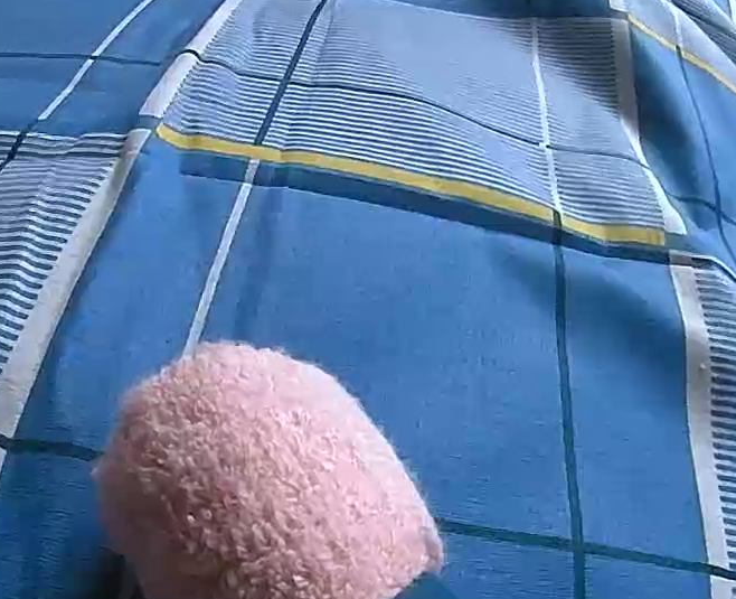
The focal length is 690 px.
Operator: Find the real distance, not the image one, between point (451, 20) and point (478, 122). Answer in a sentence.
Robot: The straight-line distance between point (451, 20) and point (478, 122) is 91 millimeters.
Operator: what's the real distance point (663, 156) to point (465, 200)
Answer in a sentence.
Robot: Point (465, 200) lies at a distance from point (663, 156) of about 105 millimeters.
Operator: Need depth of point (520, 62) from the camera. Answer in a sentence.
Robot: The camera sees point (520, 62) at a depth of 287 millimeters.
Operator: Would you say point (553, 114) or point (465, 200) is farther from the camera? Answer in a sentence.
Robot: Depth comparison of point (553, 114) and point (465, 200): the farther is point (553, 114).
Operator: Is point (711, 24) nearer than 220 millimeters to the camera or not?
Robot: No.
